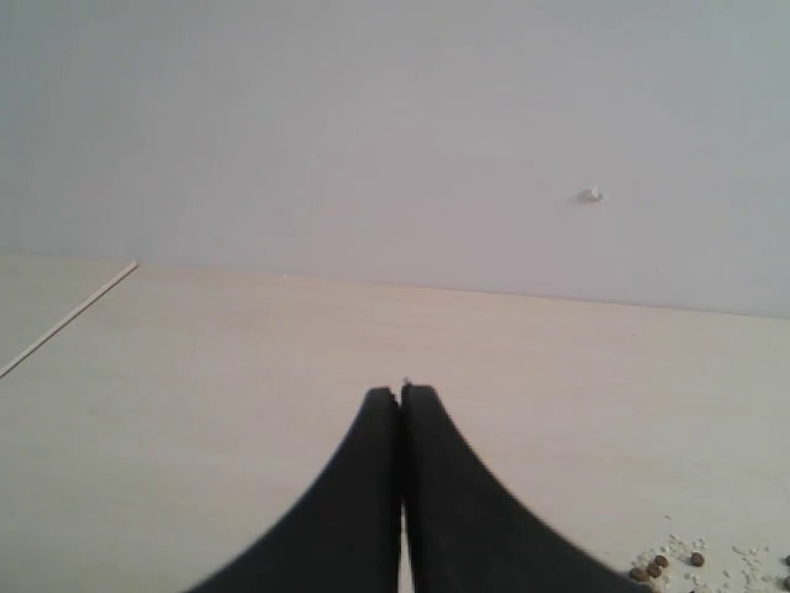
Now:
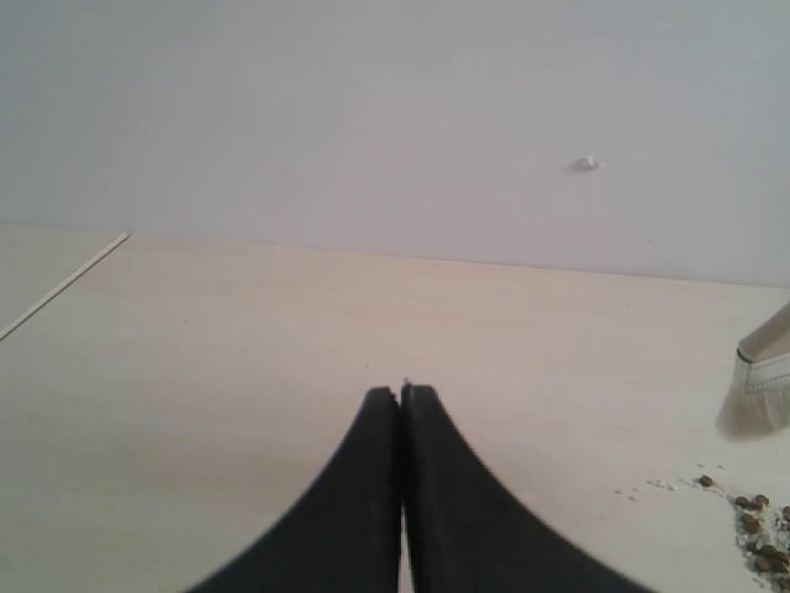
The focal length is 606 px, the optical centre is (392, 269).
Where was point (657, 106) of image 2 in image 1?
[660, 138]
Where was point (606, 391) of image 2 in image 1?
[615, 422]
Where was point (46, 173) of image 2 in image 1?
[58, 203]
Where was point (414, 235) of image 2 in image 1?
[420, 264]
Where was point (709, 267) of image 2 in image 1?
[716, 296]
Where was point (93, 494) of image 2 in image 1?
[99, 527]
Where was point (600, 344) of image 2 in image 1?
[608, 374]
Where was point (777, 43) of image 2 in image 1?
[778, 76]
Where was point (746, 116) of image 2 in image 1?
[749, 147]
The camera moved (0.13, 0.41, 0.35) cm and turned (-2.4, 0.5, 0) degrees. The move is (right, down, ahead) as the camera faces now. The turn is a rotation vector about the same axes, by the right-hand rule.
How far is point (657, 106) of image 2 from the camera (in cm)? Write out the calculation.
Same point in image 1: (660, 138)
Lens distortion: small
Corrected for the turn = (660, 138) rotated by (2.4, -0.5, 0) degrees = (656, 112)
Disparity in y = 112 - 106 = 6 px, too small to triangulate
Depth by eye ≈ 59.6 cm
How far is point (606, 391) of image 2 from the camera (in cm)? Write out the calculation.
Same point in image 1: (615, 422)
Lens distortion: small
Corrected for the turn = (615, 422) rotated by (2.4, -0.5, 0) degrees = (607, 395)
Disparity in y = 395 - 391 = 4 px, too small to triangulate
Depth by eye ≈ 49.5 cm
